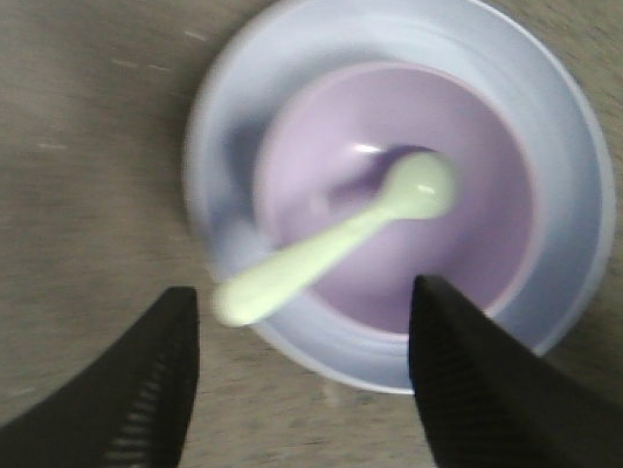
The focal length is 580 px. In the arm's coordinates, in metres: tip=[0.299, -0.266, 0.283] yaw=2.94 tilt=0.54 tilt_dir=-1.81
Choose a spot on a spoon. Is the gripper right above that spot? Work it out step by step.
Spoon: at (337, 241)
Spot straight below the gripper: (288, 286)
Offset right in the image ≈ 0.021 m
Offset up in the image ≈ 0.020 m
Image right, in the arm's axes = (cos(yaw), sin(yaw)) = (cos(2.94), sin(2.94)) = (-0.980, 0.200)
Image up, in the arm's axes = (-sin(yaw), cos(yaw)) = (-0.200, -0.980)
Move = offset right × image right + offset up × image up = 0.021 × (-0.980, 0.200) + 0.020 × (-0.200, -0.980) = (-0.025, -0.015) m
Goal = tip + move = (0.299, -0.266) + (-0.025, -0.015) = (0.274, -0.281) m
Distance to move = √((-0.025)² + (-0.015)²) = 0.029 m
Lined up (within 0.02 m)? 0.029 ≥ 0.02, so no
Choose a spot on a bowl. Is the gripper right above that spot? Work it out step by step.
Bowl: at (468, 187)
Spot straight below the gripper: (288, 286)
Offset right in the image ≈ 0.094 m
Offset up in the image ≈ 0.050 m
Image right, in the arm's axes = (cos(yaw), sin(yaw)) = (cos(2.94), sin(2.94)) = (-0.980, 0.200)
Image up, in the arm's axes = (-sin(yaw), cos(yaw)) = (-0.200, -0.980)
Move = offset right × image right + offset up × image up = 0.094 × (-0.980, 0.200) + 0.050 × (-0.200, -0.980) = (-0.102, -0.030) m
Goal = tip + move = (0.299, -0.266) + (-0.102, -0.030) = (0.197, -0.296) m
Distance to move = √((-0.102)² + (-0.030)²) = 0.106 m
Lined up (within 0.02 m)? 0.106 ≥ 0.02, so no
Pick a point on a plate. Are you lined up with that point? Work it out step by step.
Plate: at (572, 130)
Spot straight below the gripper: (288, 286)
Offset right in the image ≈ 0.150 m
Offset up in the image ≈ 0.082 m
Image right, in the arm's axes = (cos(yaw), sin(yaw)) = (cos(2.94), sin(2.94)) = (-0.980, 0.200)
Image up, in the arm's axes = (-sin(yaw), cos(yaw)) = (-0.200, -0.980)
Move = offset right × image right + offset up × image up = 0.150 × (-0.980, 0.200) + 0.082 × (-0.200, -0.980) = (-0.163, -0.050) m
Goal = tip + move = (0.299, -0.266) + (-0.163, -0.050) = (0.136, -0.316) m
Distance to move = √((-0.163)² + (-0.050)²) = 0.170 m
Lined up (within 0.02 m)? 0.170 ≥ 0.02, so no
